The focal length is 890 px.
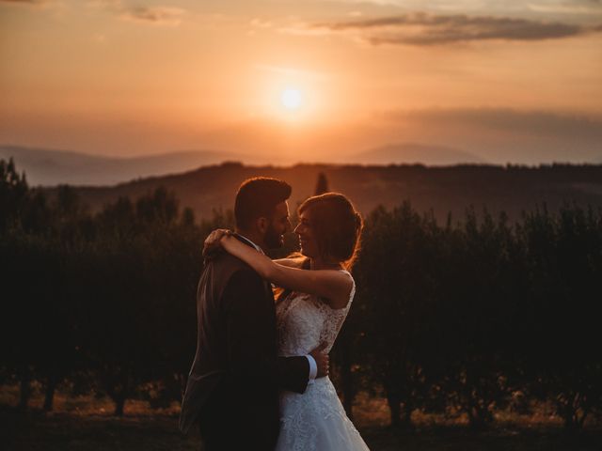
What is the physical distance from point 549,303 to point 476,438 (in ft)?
8.30

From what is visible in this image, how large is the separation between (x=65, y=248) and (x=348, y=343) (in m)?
6.49

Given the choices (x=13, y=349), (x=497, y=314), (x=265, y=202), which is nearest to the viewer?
(x=265, y=202)

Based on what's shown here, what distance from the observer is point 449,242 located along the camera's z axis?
15555mm

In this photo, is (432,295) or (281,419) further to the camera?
(432,295)

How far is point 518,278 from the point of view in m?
15.0

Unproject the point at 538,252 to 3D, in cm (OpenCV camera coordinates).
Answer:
(401, 45, 1512)

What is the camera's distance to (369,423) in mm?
16500

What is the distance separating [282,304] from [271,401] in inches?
24.9

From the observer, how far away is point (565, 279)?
1483cm

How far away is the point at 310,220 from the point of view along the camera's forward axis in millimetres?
5207

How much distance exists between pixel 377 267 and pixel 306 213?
34.0 ft

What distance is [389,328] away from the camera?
50.8 feet

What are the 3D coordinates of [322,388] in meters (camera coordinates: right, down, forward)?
(0.12, 0.96, 5.28)

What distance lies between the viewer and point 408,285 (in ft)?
50.4

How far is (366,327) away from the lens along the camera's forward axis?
1550 cm

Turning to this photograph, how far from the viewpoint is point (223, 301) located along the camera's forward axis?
15.6 ft

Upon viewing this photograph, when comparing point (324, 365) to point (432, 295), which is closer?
point (324, 365)

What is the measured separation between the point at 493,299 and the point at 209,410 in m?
10.6

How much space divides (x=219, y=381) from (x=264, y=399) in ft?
0.90

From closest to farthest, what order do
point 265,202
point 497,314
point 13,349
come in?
point 265,202
point 497,314
point 13,349

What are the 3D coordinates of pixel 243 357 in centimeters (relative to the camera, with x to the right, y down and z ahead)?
(-30, 69, 469)

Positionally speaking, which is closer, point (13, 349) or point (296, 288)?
point (296, 288)
